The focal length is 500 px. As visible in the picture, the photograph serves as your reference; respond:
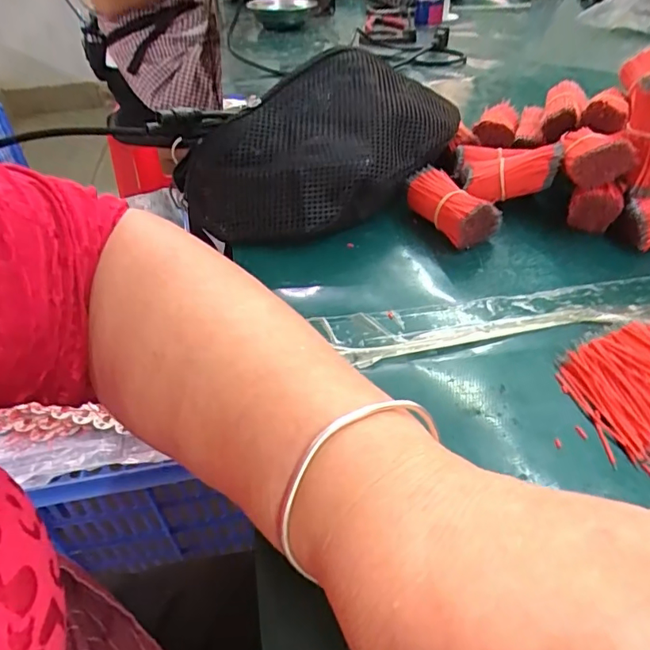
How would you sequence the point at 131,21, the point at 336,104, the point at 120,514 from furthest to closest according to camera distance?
the point at 131,21, the point at 120,514, the point at 336,104

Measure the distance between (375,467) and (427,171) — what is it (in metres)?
0.289

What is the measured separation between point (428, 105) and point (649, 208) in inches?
7.21

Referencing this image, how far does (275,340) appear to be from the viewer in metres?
0.200

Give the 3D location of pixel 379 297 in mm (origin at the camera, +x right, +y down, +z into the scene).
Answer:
(36, -18, 333)

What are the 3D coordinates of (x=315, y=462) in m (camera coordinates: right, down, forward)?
(-0.003, 0.043, 0.159)

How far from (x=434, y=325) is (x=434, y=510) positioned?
17.8 cm

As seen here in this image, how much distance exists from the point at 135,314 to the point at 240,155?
194 mm

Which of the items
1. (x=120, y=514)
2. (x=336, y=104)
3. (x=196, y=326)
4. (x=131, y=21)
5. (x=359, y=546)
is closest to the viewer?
(x=359, y=546)

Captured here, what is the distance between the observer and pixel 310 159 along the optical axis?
363 millimetres

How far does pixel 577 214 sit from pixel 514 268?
0.070 m

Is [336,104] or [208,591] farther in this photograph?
[336,104]

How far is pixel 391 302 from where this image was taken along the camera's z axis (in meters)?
0.327

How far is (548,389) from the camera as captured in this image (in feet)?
0.885

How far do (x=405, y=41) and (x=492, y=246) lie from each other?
53.2 centimetres

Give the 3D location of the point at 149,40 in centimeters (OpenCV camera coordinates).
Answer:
(-37.2, -60.2, 106.6)

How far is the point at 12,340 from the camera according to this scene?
207mm

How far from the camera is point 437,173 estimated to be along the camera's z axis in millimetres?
380

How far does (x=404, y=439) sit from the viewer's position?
16.5 centimetres

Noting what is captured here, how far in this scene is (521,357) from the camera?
287 mm

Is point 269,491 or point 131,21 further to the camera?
point 131,21

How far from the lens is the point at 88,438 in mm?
602

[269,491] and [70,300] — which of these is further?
[70,300]
